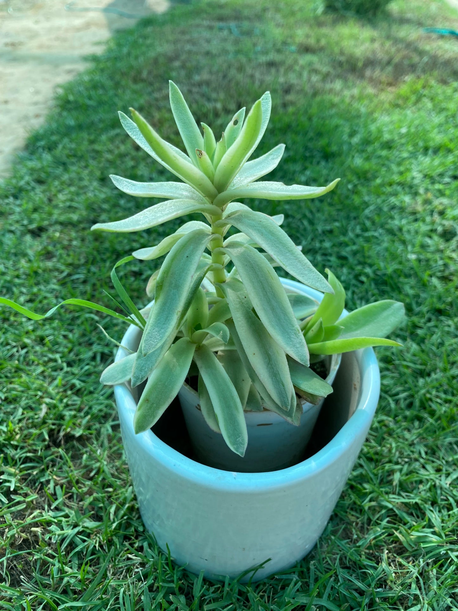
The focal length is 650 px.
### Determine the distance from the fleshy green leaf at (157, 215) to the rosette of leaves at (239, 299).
around 63 millimetres

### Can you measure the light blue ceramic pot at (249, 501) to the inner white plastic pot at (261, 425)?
around 49 millimetres

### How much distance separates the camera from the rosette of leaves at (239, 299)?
around 352 millimetres

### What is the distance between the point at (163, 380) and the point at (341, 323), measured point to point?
around 124 millimetres

